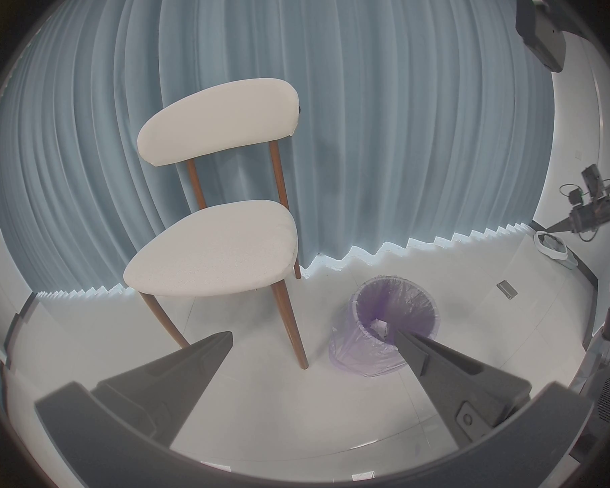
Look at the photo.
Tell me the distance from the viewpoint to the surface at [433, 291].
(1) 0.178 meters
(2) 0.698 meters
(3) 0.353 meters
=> (2) 0.698 meters
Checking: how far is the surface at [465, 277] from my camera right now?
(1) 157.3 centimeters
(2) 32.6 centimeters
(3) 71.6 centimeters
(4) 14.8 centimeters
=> (3) 71.6 centimeters
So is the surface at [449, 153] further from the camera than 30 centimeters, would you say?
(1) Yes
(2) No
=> (1) Yes
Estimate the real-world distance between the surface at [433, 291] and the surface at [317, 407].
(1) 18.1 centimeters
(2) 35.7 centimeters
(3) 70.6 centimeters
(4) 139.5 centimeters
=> (3) 70.6 centimeters
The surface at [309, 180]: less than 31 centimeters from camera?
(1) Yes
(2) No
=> (2) No
